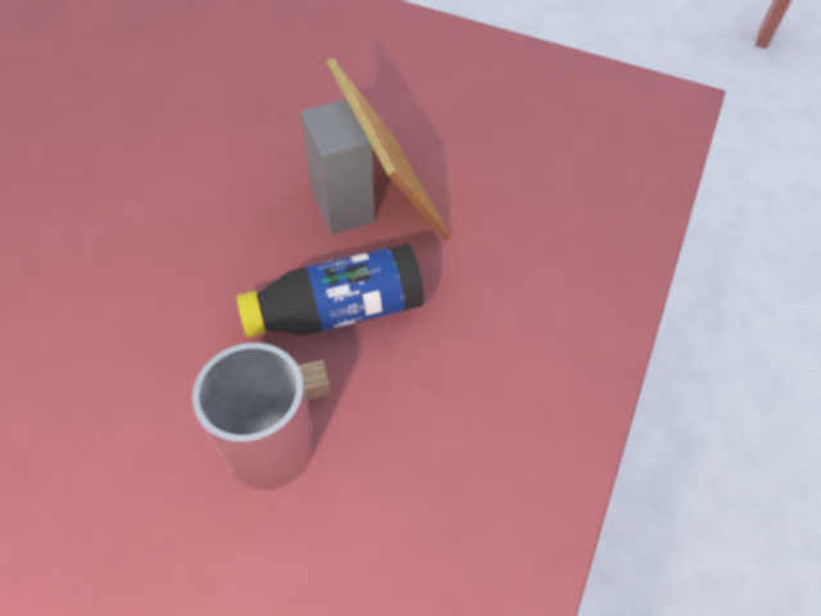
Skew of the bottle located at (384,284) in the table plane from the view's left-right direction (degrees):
17
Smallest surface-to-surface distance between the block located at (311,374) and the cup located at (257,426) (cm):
0.8
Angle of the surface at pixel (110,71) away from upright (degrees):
90
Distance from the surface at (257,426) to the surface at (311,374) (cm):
4.8
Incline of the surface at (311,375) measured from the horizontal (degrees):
0
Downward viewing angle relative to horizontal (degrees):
56
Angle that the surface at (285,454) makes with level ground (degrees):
89
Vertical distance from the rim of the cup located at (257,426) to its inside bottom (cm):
7.3
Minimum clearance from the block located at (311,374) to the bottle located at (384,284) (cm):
2.3
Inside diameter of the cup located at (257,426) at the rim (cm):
5.3
